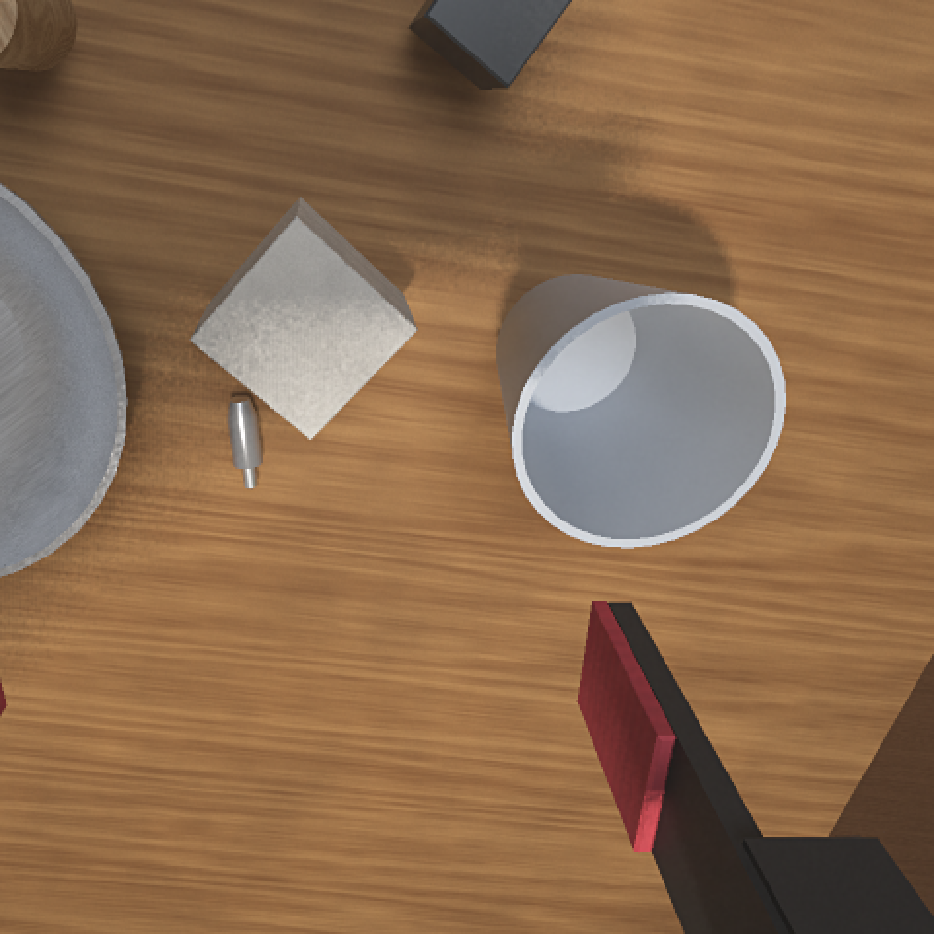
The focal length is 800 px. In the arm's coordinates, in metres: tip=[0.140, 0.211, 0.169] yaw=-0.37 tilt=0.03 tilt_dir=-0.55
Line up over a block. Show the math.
Block: at (304, 320)
Where the gripper would land: (305, 368)
Error right in the image ≈ 0.000 m
Error up in the image ≈ 0.016 m
Image right, in the arm's axes = (cos(yaw), sin(yaw)) = (cos(-0.37), sin(-0.37)) = (0.932, -0.362)
Image up, in the arm's axes = (-sin(yaw), cos(yaw)) = (0.362, 0.932)
Move = error right · image right + error up · image up = 0.000 · (0.932, -0.362) + 0.016 · (0.362, 0.932) = (0.006, 0.015) m
Goal = tip + move = (0.140, 0.211) + (0.006, 0.015) = (0.146, 0.226) m
Distance to move = √(0.006² + 0.015²) = 0.016 m
Lined up before the move (within 0.02 m)? 0.016 < 0.02, so yes
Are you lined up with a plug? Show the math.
Plug: at (244, 438)
Where the gripper would land: (305, 368)
Error right in the image ≈ -0.025 m
Error up in the image ≈ -0.041 m
Image right, in the arm's axes = (cos(yaw), sin(yaw)) = (cos(-0.37), sin(-0.37)) = (0.932, -0.362)
Image up, in the arm's axes = (-sin(yaw), cos(yaw)) = (0.362, 0.932)
Move = error right · image right + error up · image up = -0.025 · (0.932, -0.362) + (-0.041) · (0.362, 0.932) = (-0.038, -0.029) m
Goal = tip + move = (0.140, 0.211) + (-0.038, -0.029) = (0.102, 0.182) m
Distance to move = √((-0.038)² + (-0.029)²) = 0.048 m
Lined up (within 0.02 m)? 0.048 ≥ 0.02, so no
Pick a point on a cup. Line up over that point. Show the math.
Cup: at (635, 407)
Where the gripper would land: (305, 368)
Error right in the image ≈ 0.123 m
Error up in the image ≈ -0.026 m
Image right, in the arm's axes = (cos(yaw), sin(yaw)) = (cos(-0.37), sin(-0.37)) = (0.932, -0.362)
Image up, in the arm's axes = (-sin(yaw), cos(yaw)) = (0.362, 0.932)
Move = error right · image right + error up · image up = 0.123 · (0.932, -0.362) + (-0.026) · (0.362, 0.932) = (0.105, -0.069) m
Goal = tip + move = (0.140, 0.211) + (0.105, -0.069) = (0.245, 0.142) m
Distance to move = √(0.105² + (-0.069)²) = 0.126 m
Lined up before the move (within 0.02 m)? 0.126 ≥ 0.02, so no
